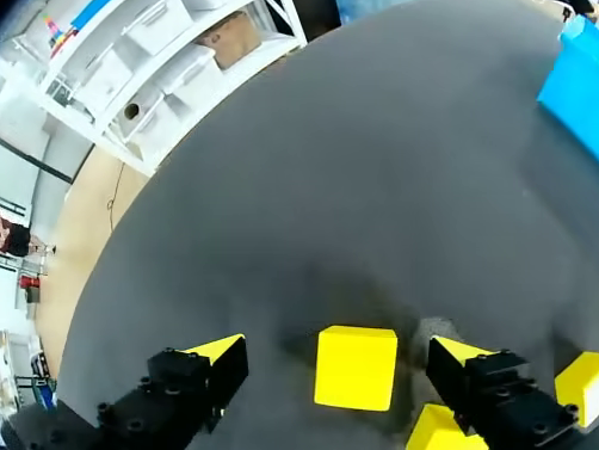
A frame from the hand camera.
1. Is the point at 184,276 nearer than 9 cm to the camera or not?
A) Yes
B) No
B
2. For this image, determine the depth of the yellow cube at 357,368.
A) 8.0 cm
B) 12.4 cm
A
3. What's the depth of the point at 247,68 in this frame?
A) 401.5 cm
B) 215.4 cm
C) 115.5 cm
C
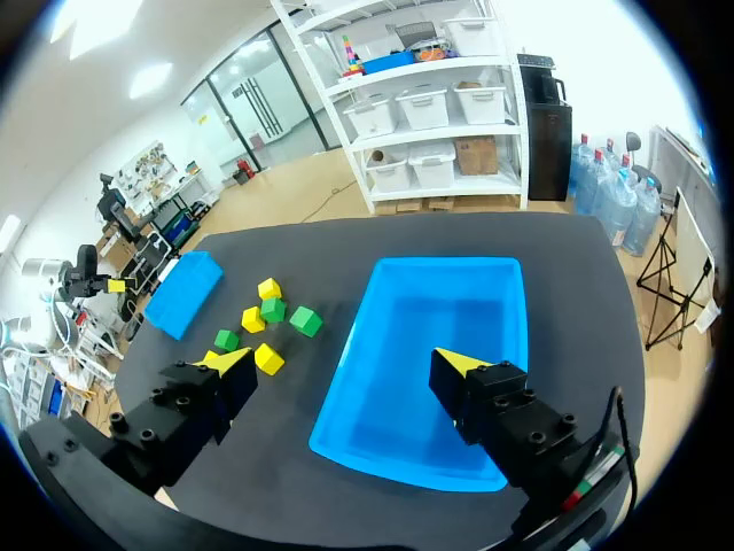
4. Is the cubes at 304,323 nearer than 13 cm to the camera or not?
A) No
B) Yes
A
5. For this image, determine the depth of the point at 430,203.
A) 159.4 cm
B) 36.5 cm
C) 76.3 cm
A
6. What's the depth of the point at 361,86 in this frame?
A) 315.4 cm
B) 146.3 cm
B
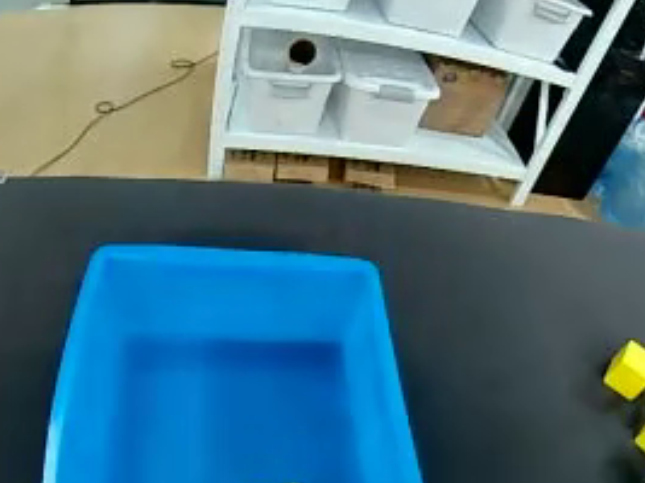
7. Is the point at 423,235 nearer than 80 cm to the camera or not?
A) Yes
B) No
A
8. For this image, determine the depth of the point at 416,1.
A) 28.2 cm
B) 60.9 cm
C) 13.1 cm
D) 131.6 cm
D
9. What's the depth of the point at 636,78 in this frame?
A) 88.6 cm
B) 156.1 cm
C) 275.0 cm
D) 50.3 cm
B
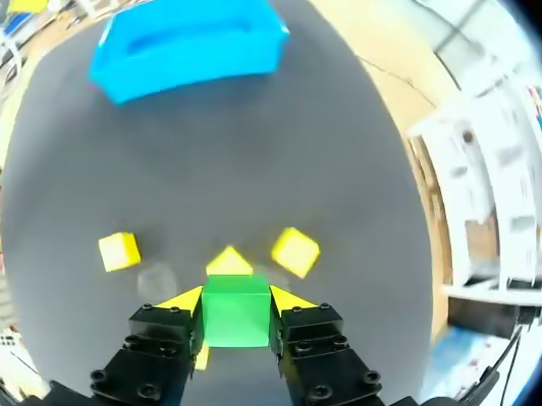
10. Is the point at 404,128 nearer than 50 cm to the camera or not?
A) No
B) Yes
A
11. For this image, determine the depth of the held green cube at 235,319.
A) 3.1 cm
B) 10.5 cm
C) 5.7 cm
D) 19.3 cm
B
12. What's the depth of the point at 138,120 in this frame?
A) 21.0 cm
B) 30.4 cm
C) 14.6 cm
A
